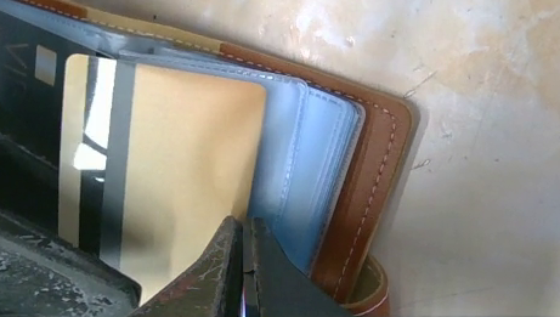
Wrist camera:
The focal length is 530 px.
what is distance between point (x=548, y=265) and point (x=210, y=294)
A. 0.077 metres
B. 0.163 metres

A. 0.077 metres

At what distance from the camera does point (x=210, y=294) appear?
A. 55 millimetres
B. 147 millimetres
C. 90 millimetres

C. 90 millimetres

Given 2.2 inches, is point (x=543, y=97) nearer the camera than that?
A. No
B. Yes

A. No

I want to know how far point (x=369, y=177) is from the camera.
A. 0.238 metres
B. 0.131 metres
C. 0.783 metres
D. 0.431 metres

B. 0.131 metres

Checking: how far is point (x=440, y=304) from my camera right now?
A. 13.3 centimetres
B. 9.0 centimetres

A. 13.3 centimetres

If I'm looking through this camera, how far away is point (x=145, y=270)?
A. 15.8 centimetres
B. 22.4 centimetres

A. 15.8 centimetres

